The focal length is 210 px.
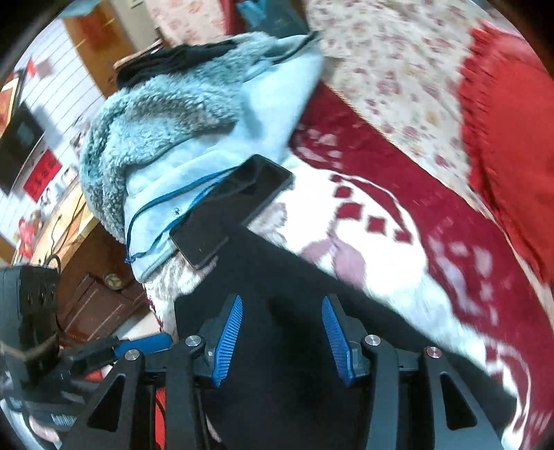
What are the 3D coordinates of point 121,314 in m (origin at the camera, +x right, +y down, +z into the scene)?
(-0.600, 0.262, 0.620)

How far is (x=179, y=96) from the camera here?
20.0 centimetres

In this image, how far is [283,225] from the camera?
218 mm

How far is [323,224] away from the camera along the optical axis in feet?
0.68

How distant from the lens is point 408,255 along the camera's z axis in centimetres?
16.2

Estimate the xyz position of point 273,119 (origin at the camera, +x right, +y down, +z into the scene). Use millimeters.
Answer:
(-7, -176, 262)

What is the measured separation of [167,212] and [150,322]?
66.6cm

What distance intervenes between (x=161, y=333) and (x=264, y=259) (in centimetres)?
12.4

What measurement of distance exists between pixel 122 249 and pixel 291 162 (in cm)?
53.1

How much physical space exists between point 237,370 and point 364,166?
10.47 inches

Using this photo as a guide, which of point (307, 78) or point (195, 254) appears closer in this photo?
point (195, 254)

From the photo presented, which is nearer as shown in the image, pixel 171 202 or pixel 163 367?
pixel 163 367

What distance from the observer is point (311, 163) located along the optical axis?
0.899 ft

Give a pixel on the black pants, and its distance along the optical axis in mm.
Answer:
(284, 297), 151 mm

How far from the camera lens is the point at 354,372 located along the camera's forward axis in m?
0.06

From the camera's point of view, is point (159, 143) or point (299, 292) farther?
point (159, 143)

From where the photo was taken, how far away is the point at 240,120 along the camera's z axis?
0.26 metres

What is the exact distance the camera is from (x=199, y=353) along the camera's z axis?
7.2 centimetres
